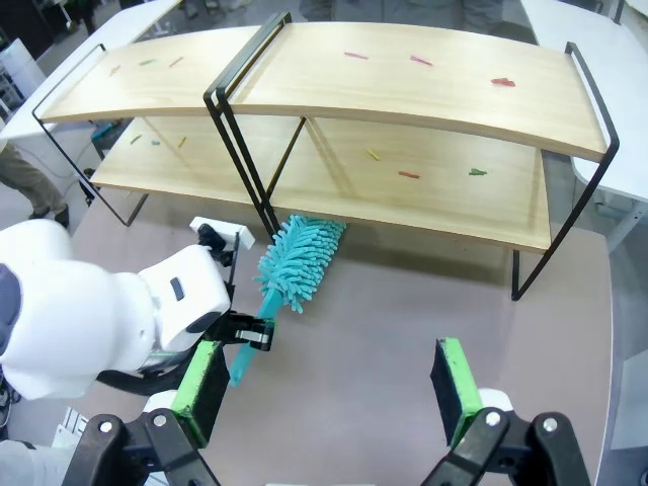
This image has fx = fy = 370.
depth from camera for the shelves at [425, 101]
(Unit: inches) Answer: roughly 12.7 in
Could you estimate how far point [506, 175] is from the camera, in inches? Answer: roughly 19.1 in
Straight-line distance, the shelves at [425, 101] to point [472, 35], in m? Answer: roughly 0.169 m
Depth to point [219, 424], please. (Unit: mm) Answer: roughly 523 mm
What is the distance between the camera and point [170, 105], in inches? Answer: roughly 15.2 in
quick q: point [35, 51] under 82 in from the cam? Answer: no
